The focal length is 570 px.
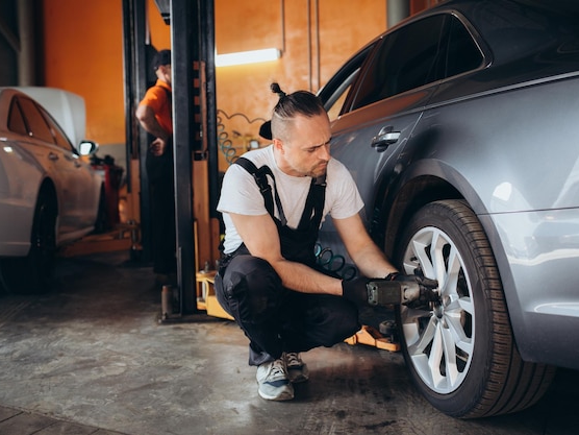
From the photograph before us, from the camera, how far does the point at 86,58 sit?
11.0 m

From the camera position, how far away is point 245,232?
2.06 meters

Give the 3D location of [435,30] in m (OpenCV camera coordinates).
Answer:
(0.60, -0.76, 2.34)

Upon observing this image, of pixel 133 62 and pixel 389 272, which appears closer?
pixel 389 272

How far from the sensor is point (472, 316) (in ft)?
5.73

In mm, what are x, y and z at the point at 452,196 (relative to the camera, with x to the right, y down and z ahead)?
(587, -75, 2054)

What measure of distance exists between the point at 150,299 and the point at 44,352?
127 cm

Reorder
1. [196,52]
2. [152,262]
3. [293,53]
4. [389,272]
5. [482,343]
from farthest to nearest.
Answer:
[293,53], [152,262], [196,52], [389,272], [482,343]

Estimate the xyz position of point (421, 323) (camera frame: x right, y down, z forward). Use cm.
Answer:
(50, 41, 218)

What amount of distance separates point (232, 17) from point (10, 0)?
4437 millimetres

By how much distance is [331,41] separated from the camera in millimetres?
9302

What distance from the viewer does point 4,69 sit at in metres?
10.7

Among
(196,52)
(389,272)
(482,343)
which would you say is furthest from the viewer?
(196,52)

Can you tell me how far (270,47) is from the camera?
32.0 feet

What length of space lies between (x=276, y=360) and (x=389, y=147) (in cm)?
94

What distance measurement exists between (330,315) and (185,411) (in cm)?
62

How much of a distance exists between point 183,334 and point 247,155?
1371mm

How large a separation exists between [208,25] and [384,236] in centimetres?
191

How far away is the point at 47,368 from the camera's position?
2.58 metres

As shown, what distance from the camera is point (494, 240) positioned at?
1.62 m

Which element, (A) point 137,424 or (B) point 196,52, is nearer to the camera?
(A) point 137,424

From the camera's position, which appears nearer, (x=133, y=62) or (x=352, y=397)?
(x=352, y=397)

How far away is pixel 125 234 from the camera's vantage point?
7.08 meters
